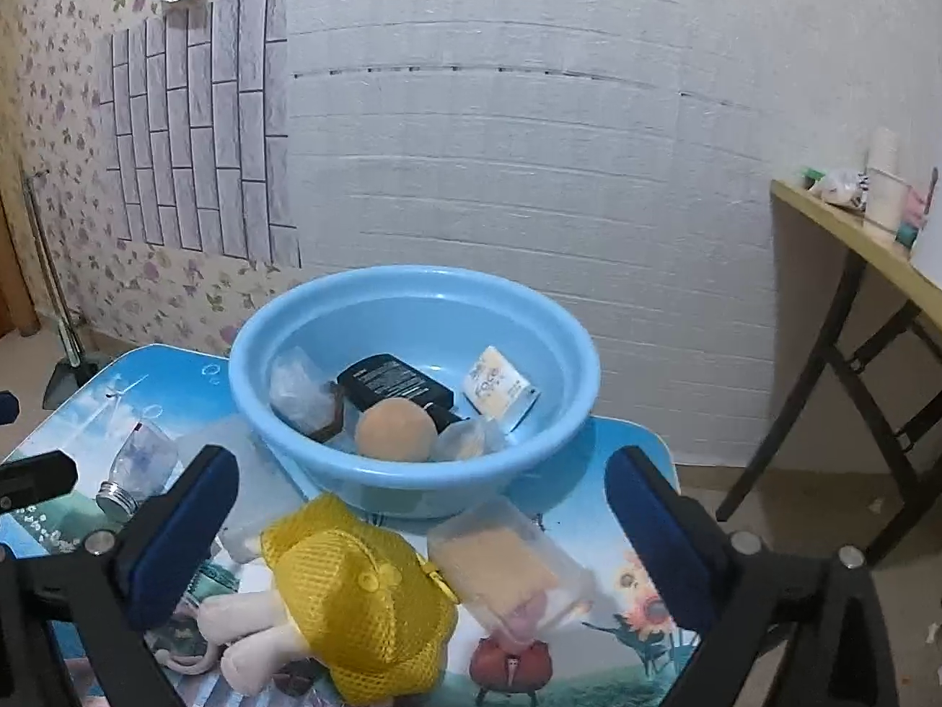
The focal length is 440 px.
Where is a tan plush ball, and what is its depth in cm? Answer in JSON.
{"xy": [397, 429], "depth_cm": 22.3}
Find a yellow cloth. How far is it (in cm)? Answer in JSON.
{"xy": [361, 599], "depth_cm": 16.5}
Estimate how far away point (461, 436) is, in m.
0.277
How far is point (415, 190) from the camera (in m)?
0.767
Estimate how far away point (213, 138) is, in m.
0.825
